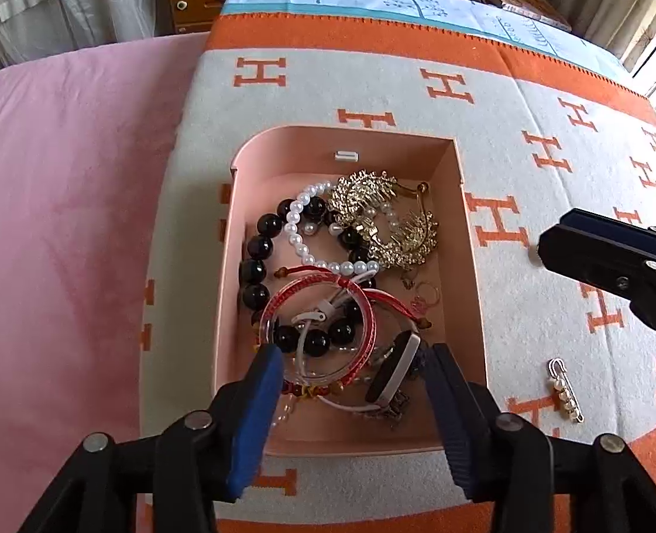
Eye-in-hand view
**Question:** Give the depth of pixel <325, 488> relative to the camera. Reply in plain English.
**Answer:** The camera is 0.171 metres from pixel <325, 488>.

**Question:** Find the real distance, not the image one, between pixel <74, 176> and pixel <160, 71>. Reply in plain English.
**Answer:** It comes to 0.208 metres.

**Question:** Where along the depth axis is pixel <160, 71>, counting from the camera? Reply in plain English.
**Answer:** About 0.448 metres from the camera.

